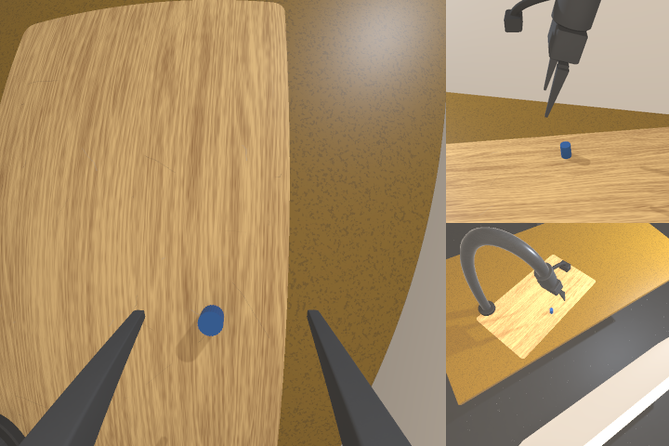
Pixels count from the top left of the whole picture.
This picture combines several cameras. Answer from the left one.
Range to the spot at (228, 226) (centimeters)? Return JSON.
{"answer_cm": 28.0}
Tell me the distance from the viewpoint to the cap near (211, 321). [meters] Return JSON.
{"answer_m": 0.245}
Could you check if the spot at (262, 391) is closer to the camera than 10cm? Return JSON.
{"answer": false}
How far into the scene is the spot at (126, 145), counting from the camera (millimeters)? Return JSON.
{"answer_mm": 289}
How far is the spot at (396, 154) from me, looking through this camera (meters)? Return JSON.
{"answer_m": 0.281}
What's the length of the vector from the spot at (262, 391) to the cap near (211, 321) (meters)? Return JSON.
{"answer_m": 0.100}
